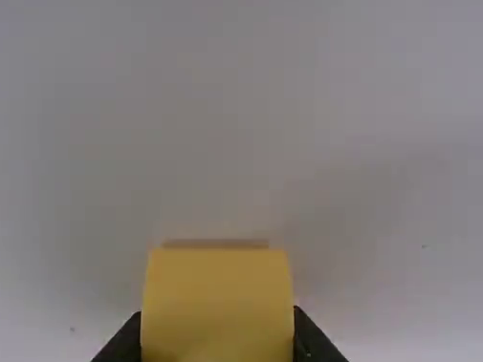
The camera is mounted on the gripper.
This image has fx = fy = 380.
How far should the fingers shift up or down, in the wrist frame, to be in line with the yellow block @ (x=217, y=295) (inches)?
0.8 inches up

